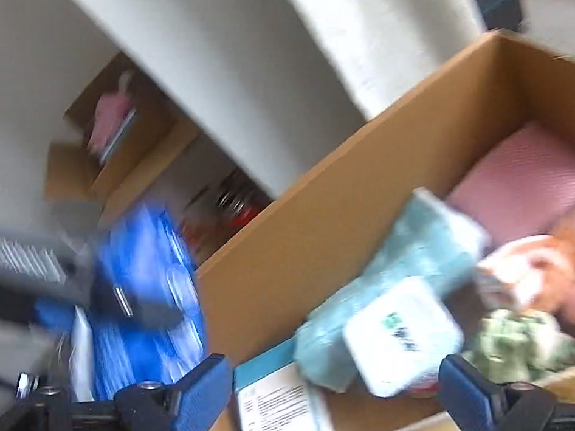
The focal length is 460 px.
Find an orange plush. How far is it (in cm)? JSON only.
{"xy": [564, 257], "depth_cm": 27.0}
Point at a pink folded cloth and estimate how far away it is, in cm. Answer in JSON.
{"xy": [527, 178], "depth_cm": 32.0}
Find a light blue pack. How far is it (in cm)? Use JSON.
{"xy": [418, 257], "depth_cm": 32.3}
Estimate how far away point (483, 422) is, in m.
0.10
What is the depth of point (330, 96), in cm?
77.0
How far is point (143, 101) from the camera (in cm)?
90.3
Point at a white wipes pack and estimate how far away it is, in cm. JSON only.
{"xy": [400, 336], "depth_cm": 28.3}
